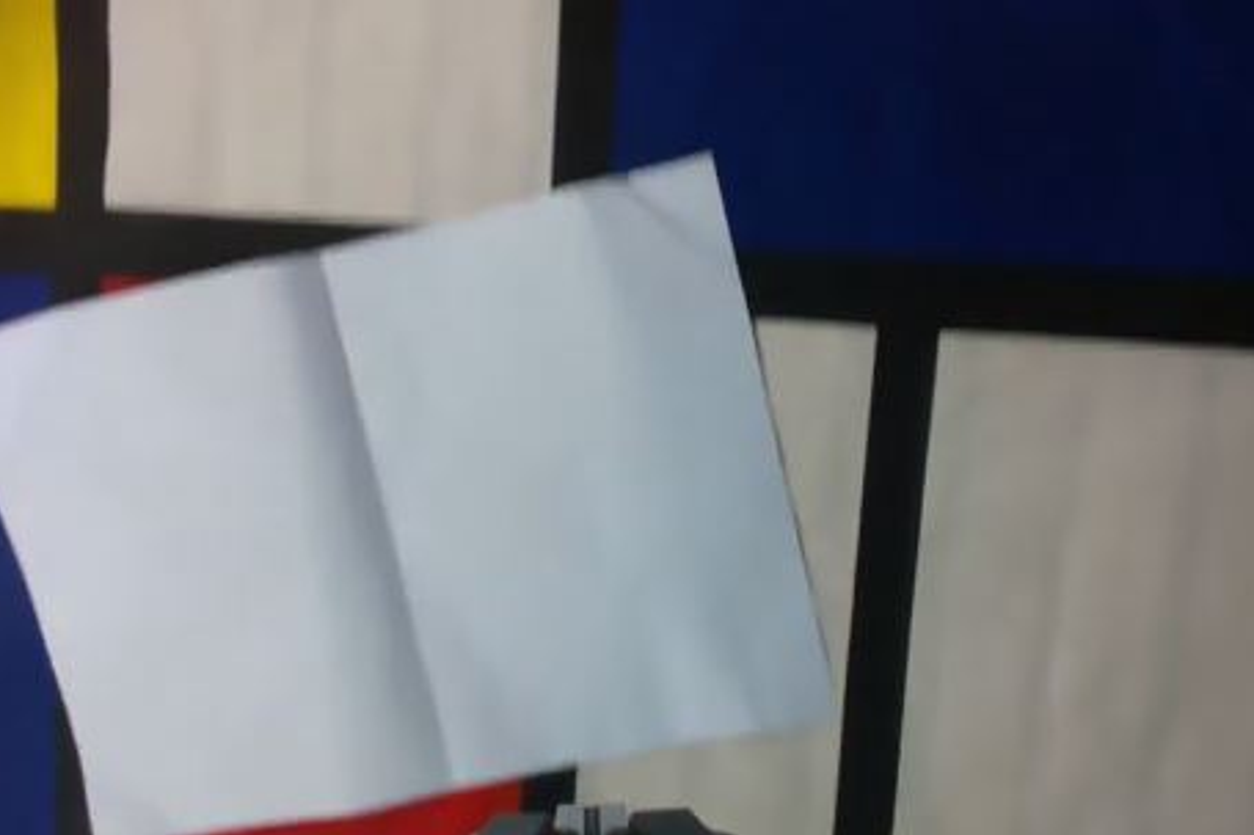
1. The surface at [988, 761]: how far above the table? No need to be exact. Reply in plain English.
Its height is 0 centimetres.
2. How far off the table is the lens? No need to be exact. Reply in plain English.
It's 44 centimetres up.
